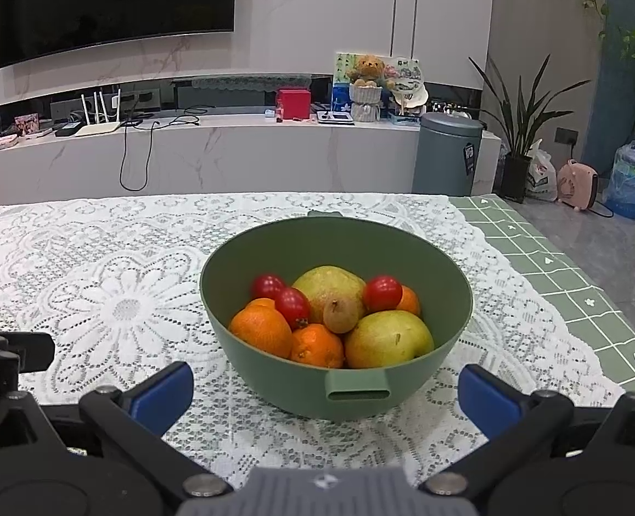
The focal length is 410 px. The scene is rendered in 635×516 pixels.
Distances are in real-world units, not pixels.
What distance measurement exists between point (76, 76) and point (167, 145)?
0.662 meters

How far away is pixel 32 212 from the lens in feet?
1.883

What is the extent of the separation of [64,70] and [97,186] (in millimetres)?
629

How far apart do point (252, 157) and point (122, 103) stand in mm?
703

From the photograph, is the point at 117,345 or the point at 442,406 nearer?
the point at 442,406

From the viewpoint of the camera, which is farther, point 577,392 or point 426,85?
point 426,85

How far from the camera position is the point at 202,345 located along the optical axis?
33.8cm

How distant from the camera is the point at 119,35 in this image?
1431 millimetres

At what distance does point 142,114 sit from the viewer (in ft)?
5.539

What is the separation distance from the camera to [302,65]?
1692 mm

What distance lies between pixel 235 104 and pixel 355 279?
1.684 meters

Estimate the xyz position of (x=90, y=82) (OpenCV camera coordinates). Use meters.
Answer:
(-1.061, -0.826, 1.585)

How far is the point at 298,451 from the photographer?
25.1 centimetres

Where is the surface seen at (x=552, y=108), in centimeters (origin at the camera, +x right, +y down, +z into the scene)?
(127.2, -82.1, 186.8)

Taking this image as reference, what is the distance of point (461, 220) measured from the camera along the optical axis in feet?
1.917

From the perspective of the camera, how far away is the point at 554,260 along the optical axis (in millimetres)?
495

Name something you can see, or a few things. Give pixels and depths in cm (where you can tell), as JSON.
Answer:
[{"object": "small brown fruit", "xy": [340, 315], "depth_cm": 28.9}, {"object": "lace cloth", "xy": [114, 284]}, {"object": "tabletop", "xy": [580, 295], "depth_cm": 42.1}]

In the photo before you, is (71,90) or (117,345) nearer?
(117,345)
